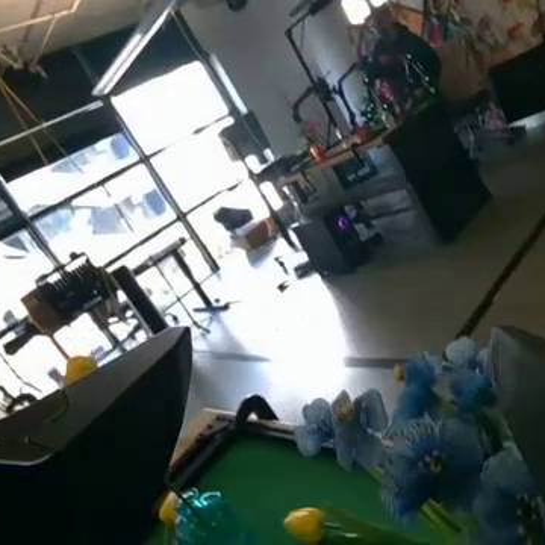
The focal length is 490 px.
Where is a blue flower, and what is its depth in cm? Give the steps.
Position in the image: (435, 454)
Edge pixels: (386, 470), (478, 474)
Apparent size = sqrt((478 - 386)^2 + (474 - 470)^2) = 92 px
True size ≈ 3.1 cm
Depth = focal length * true size / apparent size = 490 * 3.1 / 92 = 16.5 cm
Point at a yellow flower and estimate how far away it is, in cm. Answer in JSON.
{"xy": [303, 521], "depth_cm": 52.4}
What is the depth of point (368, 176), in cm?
358.4
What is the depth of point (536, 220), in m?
2.942
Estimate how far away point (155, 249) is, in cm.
469.3
